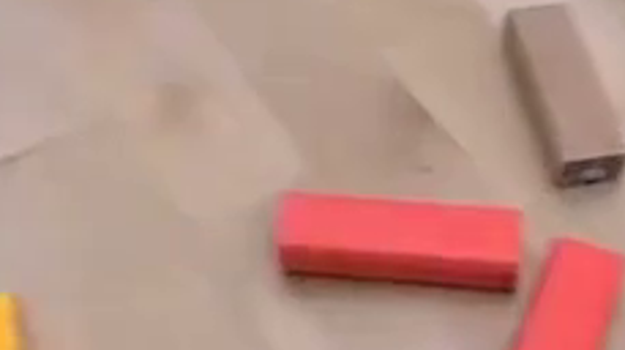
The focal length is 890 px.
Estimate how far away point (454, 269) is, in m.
0.273
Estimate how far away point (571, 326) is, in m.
0.260
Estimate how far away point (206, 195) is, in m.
0.299
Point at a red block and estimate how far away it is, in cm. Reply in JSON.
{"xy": [372, 239], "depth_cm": 27.3}
